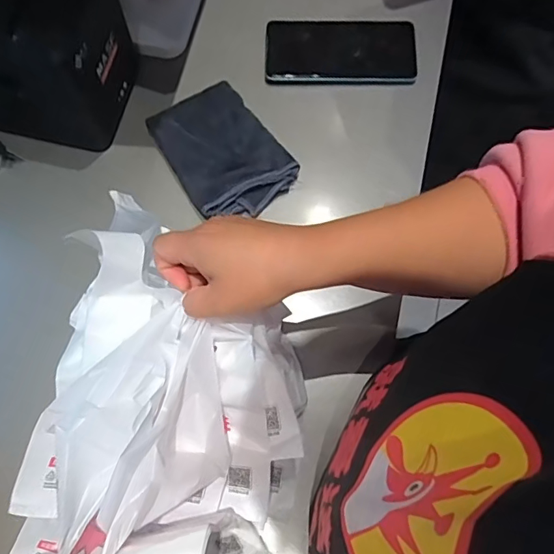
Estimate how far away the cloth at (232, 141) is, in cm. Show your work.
Edges: (172, 105), (262, 213)
Real size across the line of sight: about 14.3 cm
Apparent size = sqrt((262 - 172)^2 + (213 - 105)^2) = 141 px
Focal length: about 480 px
Distance from the camera = focal length * real size / apparent size = 480 * 14.3 / 141 = 48.7 cm
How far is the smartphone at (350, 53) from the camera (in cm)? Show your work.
Edges: (264, 53), (415, 53)
Real size across the line of sight: about 16.4 cm
Apparent size = 415 - 264 = 151 px
Distance from the camera = focal length * real size / apparent size = 480 * 16.4 / 151 = 52.1 cm
